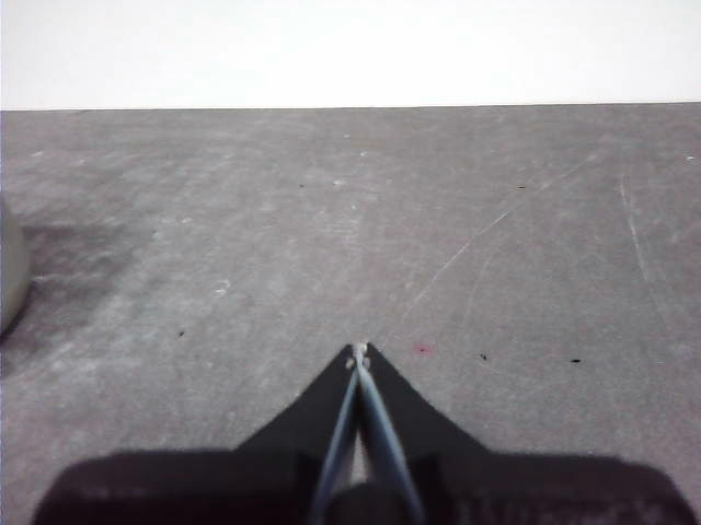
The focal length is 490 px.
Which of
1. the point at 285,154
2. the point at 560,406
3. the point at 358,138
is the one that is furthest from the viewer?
the point at 358,138

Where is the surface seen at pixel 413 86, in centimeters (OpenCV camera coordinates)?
(8.0, -25.8, 73.1)

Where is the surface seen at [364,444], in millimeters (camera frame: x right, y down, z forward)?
(1, 43, 116)

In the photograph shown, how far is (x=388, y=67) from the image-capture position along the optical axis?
0.721 metres

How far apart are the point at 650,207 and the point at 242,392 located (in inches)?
15.03

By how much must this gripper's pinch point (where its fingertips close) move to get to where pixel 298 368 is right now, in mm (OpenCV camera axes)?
(-36, 39, 163)

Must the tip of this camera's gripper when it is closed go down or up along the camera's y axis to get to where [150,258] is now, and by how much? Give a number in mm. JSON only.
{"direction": "up", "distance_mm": 28}

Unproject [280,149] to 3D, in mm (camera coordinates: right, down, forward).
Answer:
(-97, -138, 610)

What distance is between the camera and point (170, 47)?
742mm

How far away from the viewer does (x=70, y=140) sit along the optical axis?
0.675 m

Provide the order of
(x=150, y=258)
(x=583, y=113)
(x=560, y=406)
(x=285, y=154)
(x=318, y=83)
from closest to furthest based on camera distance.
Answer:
(x=560, y=406)
(x=150, y=258)
(x=285, y=154)
(x=583, y=113)
(x=318, y=83)

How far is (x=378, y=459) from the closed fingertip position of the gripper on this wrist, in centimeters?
3.8

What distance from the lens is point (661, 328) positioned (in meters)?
0.310

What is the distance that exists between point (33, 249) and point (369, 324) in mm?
310

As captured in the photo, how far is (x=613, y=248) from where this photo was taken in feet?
1.274

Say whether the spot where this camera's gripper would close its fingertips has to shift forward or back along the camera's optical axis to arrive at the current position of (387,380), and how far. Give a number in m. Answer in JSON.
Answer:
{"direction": "back", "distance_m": 0.028}

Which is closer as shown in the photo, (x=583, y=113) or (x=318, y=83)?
(x=583, y=113)

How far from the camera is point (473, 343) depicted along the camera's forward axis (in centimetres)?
30.6

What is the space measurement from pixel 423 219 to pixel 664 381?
22.7cm

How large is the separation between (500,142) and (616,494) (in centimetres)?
58.5

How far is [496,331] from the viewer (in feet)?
1.033

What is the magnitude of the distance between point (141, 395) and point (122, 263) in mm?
158

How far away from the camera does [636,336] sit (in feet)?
1.002

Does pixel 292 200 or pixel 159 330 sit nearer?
pixel 159 330

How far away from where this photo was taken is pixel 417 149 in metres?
0.589

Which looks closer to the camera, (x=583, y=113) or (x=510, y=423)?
(x=510, y=423)

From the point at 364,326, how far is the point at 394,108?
496mm
